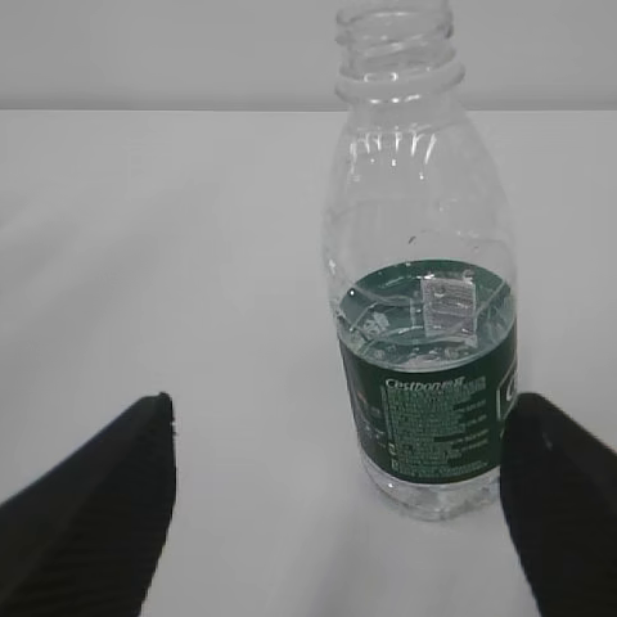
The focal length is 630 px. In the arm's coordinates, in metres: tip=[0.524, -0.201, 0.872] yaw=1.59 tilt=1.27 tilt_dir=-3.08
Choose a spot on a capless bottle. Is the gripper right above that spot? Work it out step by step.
Capless bottle: at (426, 283)
Going straight down, the gripper lands: below the image
Gap right in the image ≈ 0.025 m
Gap up in the image ≈ 0.062 m
Image right, in the arm's axes = (cos(yaw), sin(yaw)) = (cos(1.59), sin(1.59)) = (-0.019, 1.000)
Image up, in the arm's axes = (-sin(yaw), cos(yaw)) = (-1.000, -0.019)
Move = gap right · image right + gap up · image up = 0.025 · (-0.019, 1.000) + 0.062 · (-1.000, -0.019) = (-0.062, 0.024) m
New position = tip + move = (0.524, -0.201) + (-0.062, 0.024) = (0.462, -0.177) m
Distance to move = √((-0.062)² + 0.024²) = 0.066 m
Lined up (within 0.02 m)? 0.066 ≥ 0.02, so no
